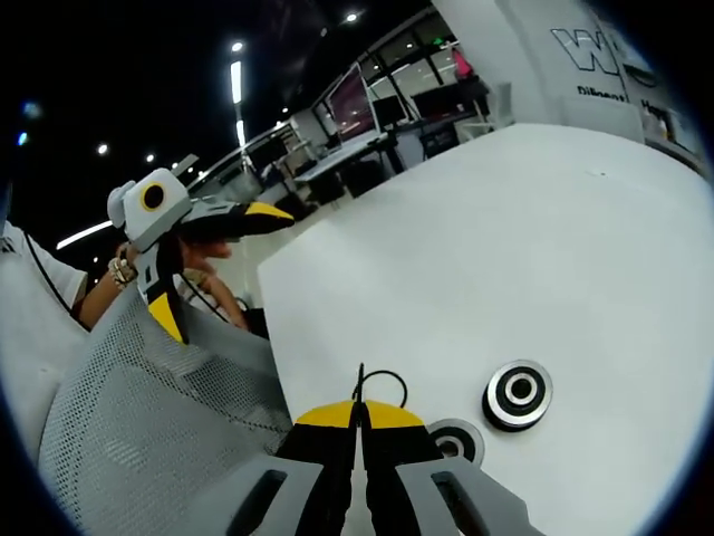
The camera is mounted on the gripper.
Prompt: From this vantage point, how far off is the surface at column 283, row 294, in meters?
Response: 0.342 meters.

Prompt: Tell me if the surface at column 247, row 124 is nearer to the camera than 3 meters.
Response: Nope.

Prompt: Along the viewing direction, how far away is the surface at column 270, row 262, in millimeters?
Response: 470 millimeters.

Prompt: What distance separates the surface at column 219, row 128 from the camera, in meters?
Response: 3.124 meters.

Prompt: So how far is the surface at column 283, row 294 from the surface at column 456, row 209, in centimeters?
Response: 28.6 centimeters.

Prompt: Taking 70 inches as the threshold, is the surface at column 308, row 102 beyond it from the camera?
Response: Yep.

